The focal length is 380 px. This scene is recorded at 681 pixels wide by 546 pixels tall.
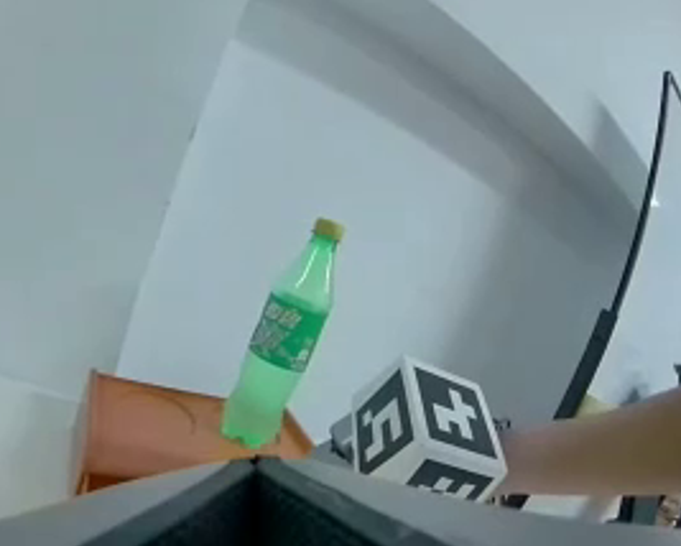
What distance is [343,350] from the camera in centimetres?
81.3

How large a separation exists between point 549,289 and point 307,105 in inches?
35.26

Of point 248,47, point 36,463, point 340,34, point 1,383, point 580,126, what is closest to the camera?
point 36,463

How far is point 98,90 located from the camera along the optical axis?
34.0 centimetres

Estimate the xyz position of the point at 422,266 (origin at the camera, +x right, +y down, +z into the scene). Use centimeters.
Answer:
(18.0, -1.4, 86.2)

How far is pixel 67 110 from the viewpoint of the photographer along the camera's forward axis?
12.91 inches

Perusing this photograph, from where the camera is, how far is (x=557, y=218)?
1074 mm

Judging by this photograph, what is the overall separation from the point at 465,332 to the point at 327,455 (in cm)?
77.4

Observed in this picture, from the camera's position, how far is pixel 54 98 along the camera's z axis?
31.8 cm

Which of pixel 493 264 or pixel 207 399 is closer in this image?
pixel 207 399

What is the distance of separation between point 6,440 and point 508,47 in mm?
942

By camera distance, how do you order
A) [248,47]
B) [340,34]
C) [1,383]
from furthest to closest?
[340,34], [248,47], [1,383]

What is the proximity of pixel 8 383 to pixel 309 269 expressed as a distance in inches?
14.99

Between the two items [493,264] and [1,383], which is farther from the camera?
[493,264]

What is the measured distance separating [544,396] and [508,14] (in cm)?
116.3

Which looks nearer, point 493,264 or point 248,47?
point 248,47

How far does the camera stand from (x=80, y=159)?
345mm

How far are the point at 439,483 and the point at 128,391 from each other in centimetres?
30.6

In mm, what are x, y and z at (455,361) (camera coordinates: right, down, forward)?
(299, 224, 995)

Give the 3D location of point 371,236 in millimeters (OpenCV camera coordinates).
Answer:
(62, -74, 778)

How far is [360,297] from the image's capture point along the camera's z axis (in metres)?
0.800

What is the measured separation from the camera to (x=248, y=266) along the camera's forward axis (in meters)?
0.667

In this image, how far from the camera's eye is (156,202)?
395mm
